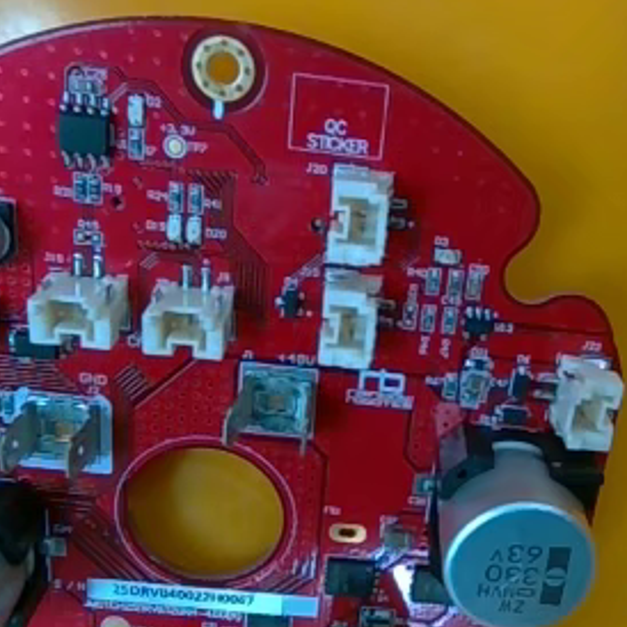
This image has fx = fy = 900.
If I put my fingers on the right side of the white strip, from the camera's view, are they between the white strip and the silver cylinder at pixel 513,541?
yes
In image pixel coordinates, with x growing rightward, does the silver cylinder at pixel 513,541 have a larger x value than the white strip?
yes
